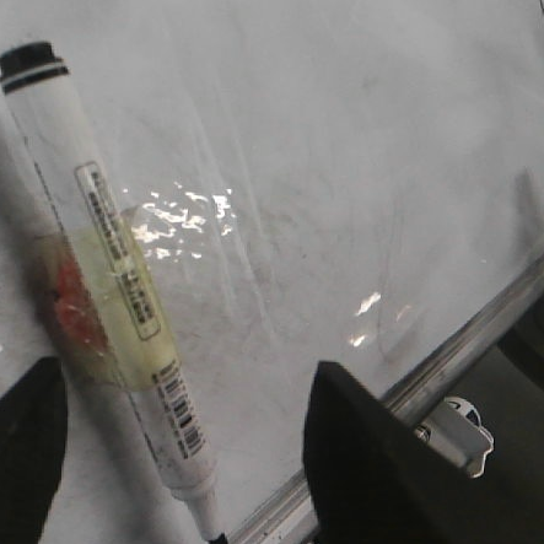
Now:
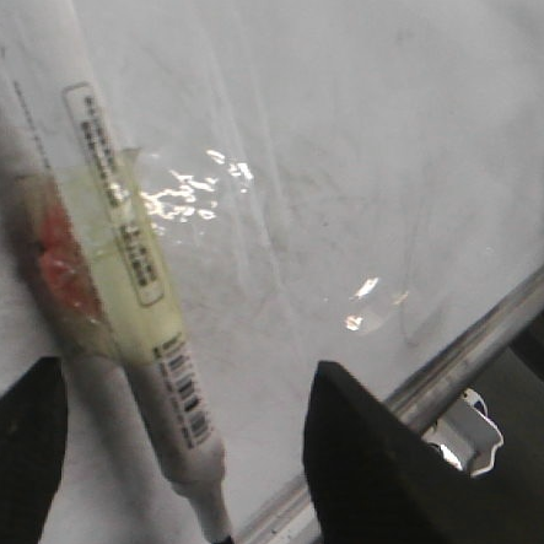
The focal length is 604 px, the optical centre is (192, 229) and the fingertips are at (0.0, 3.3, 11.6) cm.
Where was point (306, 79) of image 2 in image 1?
[281, 129]
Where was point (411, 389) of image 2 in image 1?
[390, 401]
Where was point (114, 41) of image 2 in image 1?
[113, 114]
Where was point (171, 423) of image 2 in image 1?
[168, 437]
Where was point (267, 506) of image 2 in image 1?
[258, 511]
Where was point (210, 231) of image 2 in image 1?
[199, 269]
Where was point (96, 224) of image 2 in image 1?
[102, 274]
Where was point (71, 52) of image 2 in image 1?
[81, 138]
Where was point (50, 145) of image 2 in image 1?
[64, 212]
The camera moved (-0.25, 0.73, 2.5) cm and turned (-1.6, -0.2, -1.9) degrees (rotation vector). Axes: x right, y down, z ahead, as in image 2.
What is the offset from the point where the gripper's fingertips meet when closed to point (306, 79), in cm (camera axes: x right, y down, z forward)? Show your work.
Match in image 1: (281, 129)
Lens distortion: small
Corrected for the turn = (281, 129) rotated by (1.6, 0.2, 1.9) degrees = (287, 115)
Parallax in y = 115 - 79 = 36 px
Pixels from centre = 115 - 229 = -114 px
Depth = (focal length · move down - pixels from centre · move ahead) / parallax = (604 · 0.73 - (-114) · 2.5) / 36 = (440.92 - (-285)) / 36 = 725.92 / 36 = 20.2 cm
Right of the camera = (x - centre x) · depth / focal length = (306 - 192) · 20.2 / 604 = 3.8 cm
Down from the camera = (y - centre y) · depth / focal length = (79 - 229) · 20.2 / 604 = -5.0 cm
Offset = (right, down, depth) - fingertips = (3.8, -5.0, 20.2) - (0.0, 3.3, 11.6) = (3.8, -8.3, 8.6) cm
Between the fingers? no
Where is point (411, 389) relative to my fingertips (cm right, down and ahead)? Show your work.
Match in image 1: (390, 401)
Lens distortion: small
Corrected for the turn = (390, 401) rotated by (1.6, 0.2, 1.9) degrees = (385, 390)
Parallax in x = 385 - 411 = -26 px
Pixels from centre = 385 - 192 = 193 px
Depth = (focal length · move right - pixels from centre · move ahead) / parallax = (604 · (-0.25) - 193 · 2.5) / (-26) = (-151 - 482.5) / (-26) = -633.5 / (-26) = 24.4 cm
Right of the camera = (x - centre x) · depth / focal length = (411 - 192) · 24.4 / 604 = 8.8 cm
Down from the camera = (y - centre y) · depth / focal length = (389 - 229) · 24.4 / 604 = 6.5 cm
Offset = (right, down, depth) - fingertips = (8.8, 6.5, 24.4) - (0.0, 3.3, 11.6) = (8.8, 3.2, 12.8) cm
Between the fingers? no
